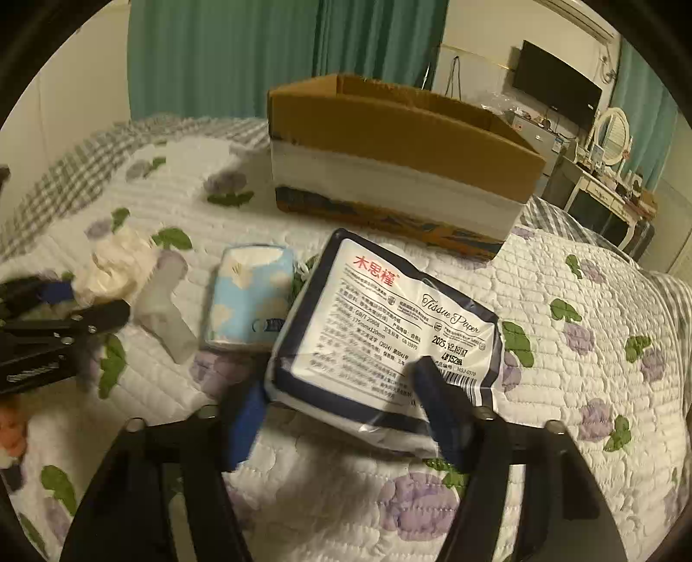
point (501, 103) camera depth: 119.6 centimeters
distance from point (203, 197) to point (466, 137): 24.5 centimeters
point (246, 397) distance to camera: 7.6 centimeters
est. distance point (501, 103) to point (411, 406): 195.2 centimeters
camera depth of point (203, 197): 23.5 centimeters
point (405, 459)-to-point (463, 134) depth gap: 2.7 centimeters
distance from point (463, 134) to point (246, 397): 19.0 centimeters
